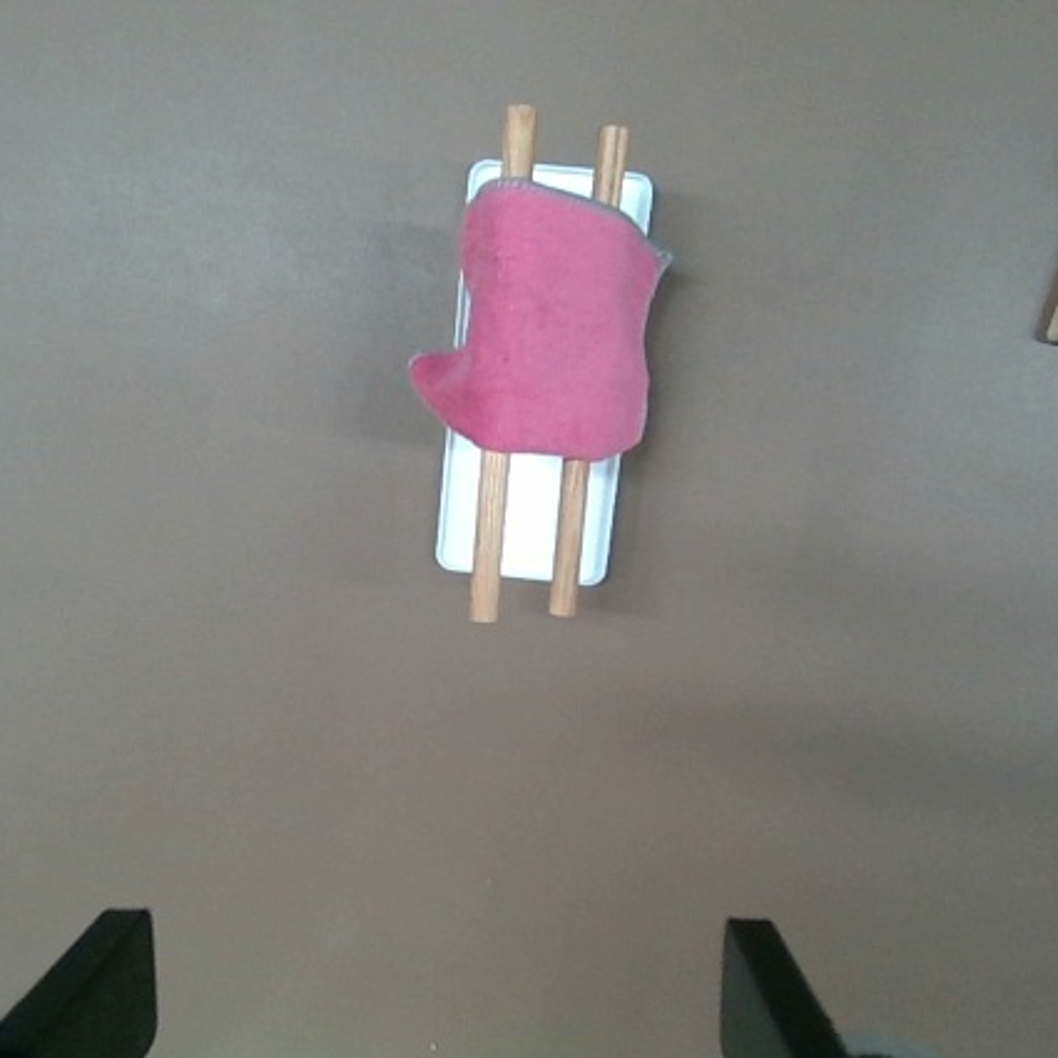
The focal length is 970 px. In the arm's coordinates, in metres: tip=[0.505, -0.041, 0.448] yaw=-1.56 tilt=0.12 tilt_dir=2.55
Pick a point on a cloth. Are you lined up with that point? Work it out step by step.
Cloth: pixel (546, 374)
Spot straight below the gripper: (532, 575)
Offset right in the picture ≈ 0.012 m
Offset up in the picture ≈ 0.115 m
Picture right, in the arm's axes = (cos(yaw), sin(yaw)) = (cos(-1.56), sin(-1.56)) = (0.011, -1.000)
Picture up, in the arm's axes = (-sin(yaw), cos(yaw)) = (1.000, 0.011)
Move = offset right × picture right + offset up × picture up = 0.012 × (0.011, -1.000) + 0.115 × (1.000, 0.011) = (0.115, -0.011) m
New position = tip + move = (0.505, -0.041) + (0.115, -0.011) = (0.620, -0.052) m
Length of the move = √(0.115² + (-0.011)²) = 0.116 m
Lined up (within 0.02 m)? 0.116 ≥ 0.02, so no
